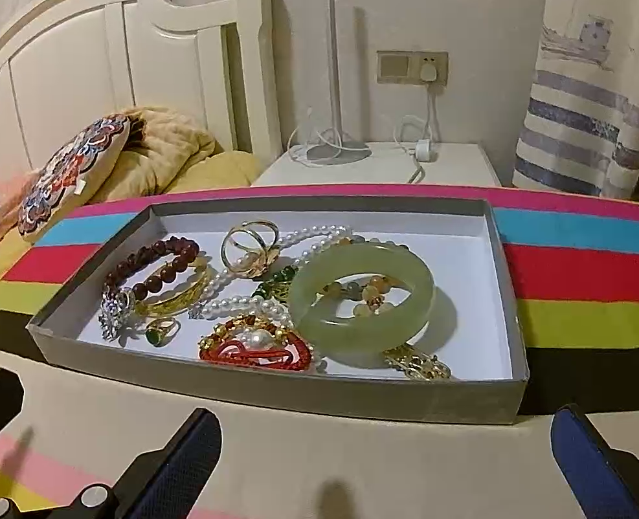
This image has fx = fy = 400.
What's the straight distance from the surface at x=480, y=156 over to the surface at x=610, y=317?
(A) 39.5 centimetres
(B) 20.9 centimetres
(C) 141.7 centimetres
(D) 74.8 centimetres

D

What's the depth of the surface at x=258, y=46 in this frame?
(A) 44.6 centimetres
(B) 350.9 centimetres
(C) 176.4 centimetres
(D) 88.7 centimetres

D

How far is the surface at x=402, y=312 from where the picture was taken?
(A) 18.1 centimetres
(B) 12.7 centimetres
(C) 25.7 centimetres

A

what depth is the surface at x=136, y=226 at
(A) 50.6 centimetres
(B) 32.4 centimetres

B

